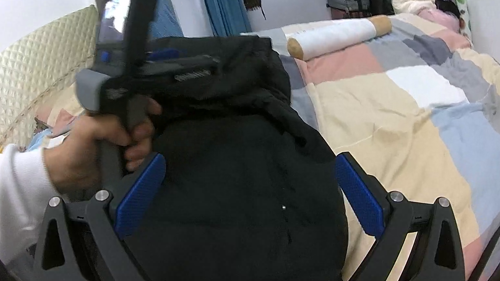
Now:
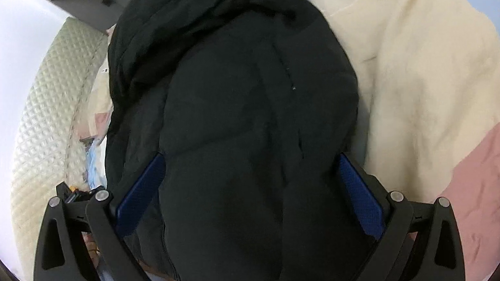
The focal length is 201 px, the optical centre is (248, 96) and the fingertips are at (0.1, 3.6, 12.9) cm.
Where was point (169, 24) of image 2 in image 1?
[185, 88]
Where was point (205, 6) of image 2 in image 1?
[222, 90]
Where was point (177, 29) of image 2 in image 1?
[187, 97]
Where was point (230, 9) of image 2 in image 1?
[245, 105]
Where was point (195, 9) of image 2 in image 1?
[214, 88]
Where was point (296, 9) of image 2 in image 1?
[308, 140]
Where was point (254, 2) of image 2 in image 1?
[270, 111]
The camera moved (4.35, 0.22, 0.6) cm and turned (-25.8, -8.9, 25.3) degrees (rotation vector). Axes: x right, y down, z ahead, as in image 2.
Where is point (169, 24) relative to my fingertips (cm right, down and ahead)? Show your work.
In image 1: (185, 88)
Lens distortion: too large to triangulate
Depth: about 29.6 cm
Right of the camera: about -13.0 cm
Down from the camera: about -11.7 cm
From the fingertips = (right, down, depth) - fingertips = (-13.0, -11.7, 29.6) - (0.1, 3.6, 12.9) = (-13.1, -15.3, 16.7) cm
Is that point where the fingertips would close? no
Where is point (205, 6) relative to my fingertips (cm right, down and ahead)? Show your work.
In image 1: (222, 90)
Lens distortion: too large to triangulate
Depth: about 27.4 cm
Right of the camera: about -6.5 cm
Down from the camera: about -13.3 cm
From the fingertips = (right, down, depth) - fingertips = (-6.5, -13.3, 27.4) - (0.1, 3.6, 12.9) = (-6.6, -16.9, 14.5) cm
Is that point where the fingertips would close? no
